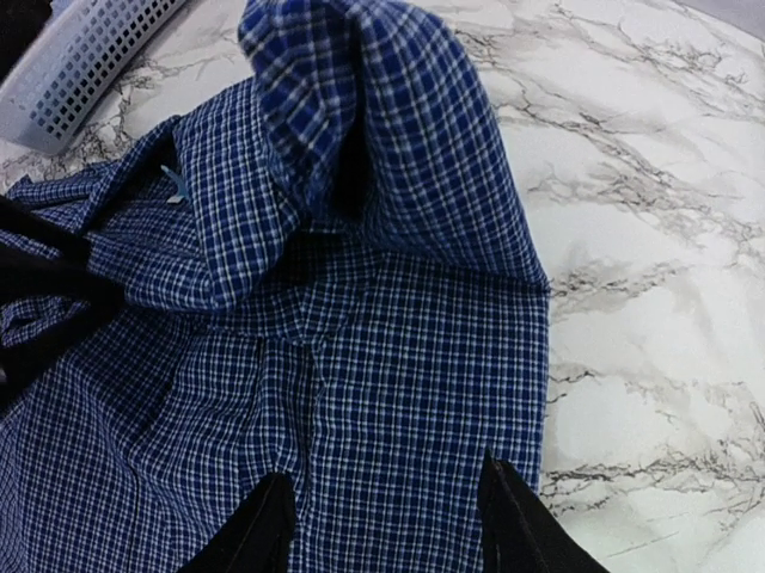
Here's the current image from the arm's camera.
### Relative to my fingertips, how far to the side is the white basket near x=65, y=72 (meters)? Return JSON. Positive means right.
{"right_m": -0.262}

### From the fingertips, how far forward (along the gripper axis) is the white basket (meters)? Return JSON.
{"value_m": 0.244}

